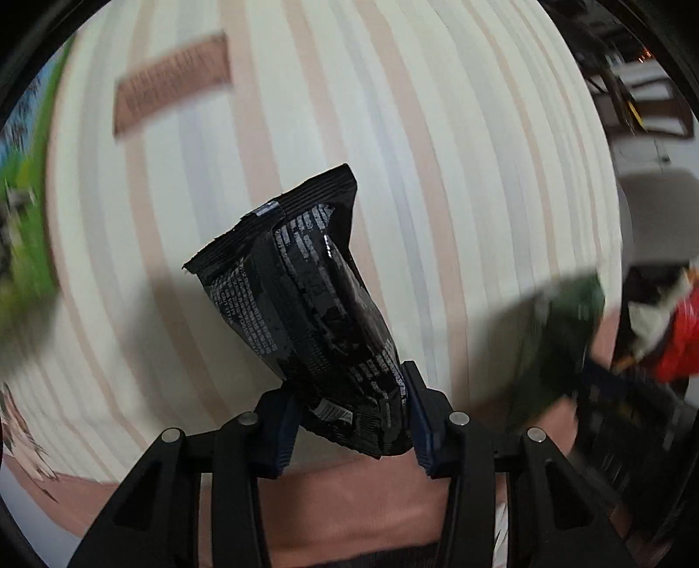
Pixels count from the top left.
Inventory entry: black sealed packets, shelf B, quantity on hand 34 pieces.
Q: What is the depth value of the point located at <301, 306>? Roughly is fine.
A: 0.07 metres.
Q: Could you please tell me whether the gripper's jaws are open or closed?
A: The gripper's jaws are open, with one on each side of the packet's lower end.
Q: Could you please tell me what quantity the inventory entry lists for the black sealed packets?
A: The entry lists 34 pieces on hand.
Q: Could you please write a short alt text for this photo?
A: A robot gripper reaches around a shiny black packet lying on a striped cloth.
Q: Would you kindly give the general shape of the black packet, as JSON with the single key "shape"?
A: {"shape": "roughly rectangular"}
